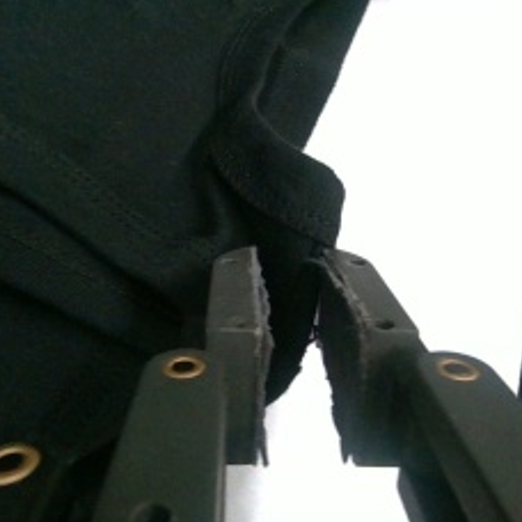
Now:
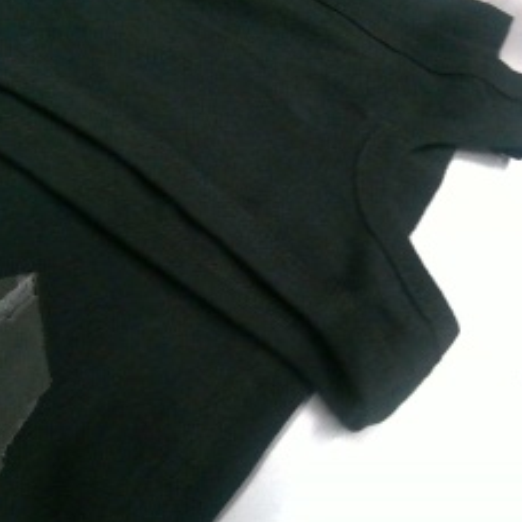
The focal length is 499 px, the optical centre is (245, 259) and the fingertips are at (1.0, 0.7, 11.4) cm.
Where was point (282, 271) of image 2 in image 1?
[127, 238]
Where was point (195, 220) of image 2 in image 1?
[0, 183]
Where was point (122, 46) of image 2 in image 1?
out of view
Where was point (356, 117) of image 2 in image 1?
[221, 8]
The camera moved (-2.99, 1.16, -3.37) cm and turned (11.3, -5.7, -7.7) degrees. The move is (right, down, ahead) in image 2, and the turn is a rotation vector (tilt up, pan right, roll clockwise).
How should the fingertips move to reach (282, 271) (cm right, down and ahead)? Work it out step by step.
Match in image 1: (127, 238)
Lens distortion: small
Corrected for the turn = (127, 238) rotated by (-11.3, 5.7, 7.7) degrees = (175, 324)
Shift in x = 175 - 282 = -107 px
Pixels from centre = 175 - 245 = -70 px
Depth = (focal length * move right - pixels from centre * move ahead) / shift = (499 * (-2.99) - (-70) * (-3.37)) / (-107) = (-1492.01 - 235.9) / (-107) = -1727.91 / (-107) = 16.1 cm
Right of the camera = (x - centre x) * depth / focal length = (282 - 245) * 16.1 / 499 = 1.2 cm
Down from the camera = (y - centre y) * depth / focal length = (271 - 259) * 16.1 / 499 = 0.4 cm
Offset = (right, down, depth) - fingertips = (1.2, 0.4, 16.1) - (1.0, 0.7, 11.4) = (0.2, -0.3, 4.7) cm
If I closed now, would that point be between the fingertips? no
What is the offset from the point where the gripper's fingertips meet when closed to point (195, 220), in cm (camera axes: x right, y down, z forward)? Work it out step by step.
Match in image 1: (0, 183)
Lens distortion: small
Corrected for the turn = (0, 183) rotated by (-11.3, 5.7, 7.7) degrees = (67, 256)
Shift in x = 67 - 195 = -128 px
Pixels from centre = 67 - 245 = -178 px
Depth = (focal length * move right - pixels from centre * move ahead) / shift = (499 * (-2.99) - (-178) * (-3.37)) / (-128) = (-1492.01 - 599.86) / (-128) = -2091.87 / (-128) = 16.3 cm
Right of the camera = (x - centre x) * depth / focal length = (195 - 245) * 16.3 / 499 = -1.6 cm
Down from the camera = (y - centre y) * depth / focal length = (220 - 259) * 16.3 / 499 = -1.3 cm
Offset = (right, down, depth) - fingertips = (-1.6, -1.3, 16.3) - (1.0, 0.7, 11.4) = (-2.6, -2.0, 4.9) cm
If I closed now, would that point be between the fingertips? no
